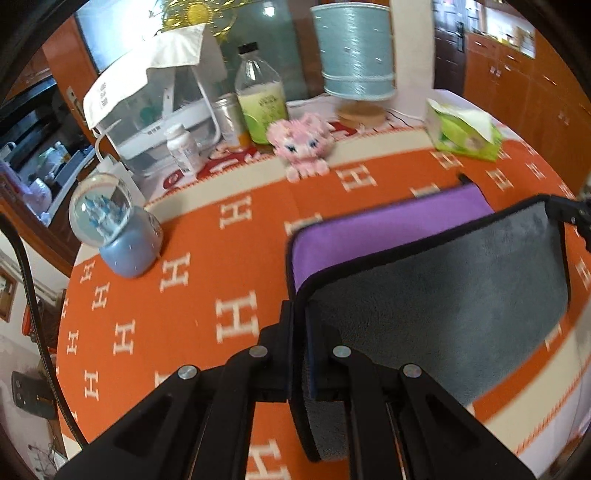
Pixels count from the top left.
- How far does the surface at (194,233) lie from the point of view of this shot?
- Approximately 29.5 centimeters.
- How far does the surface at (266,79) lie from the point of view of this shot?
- Approximately 26.7 centimeters.
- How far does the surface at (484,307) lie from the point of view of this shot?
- Approximately 12.9 centimeters.
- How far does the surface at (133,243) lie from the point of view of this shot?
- Approximately 23.9 centimeters.
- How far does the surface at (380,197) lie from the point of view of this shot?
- Approximately 26.9 centimeters.
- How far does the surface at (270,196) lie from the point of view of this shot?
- Approximately 30.5 centimeters.
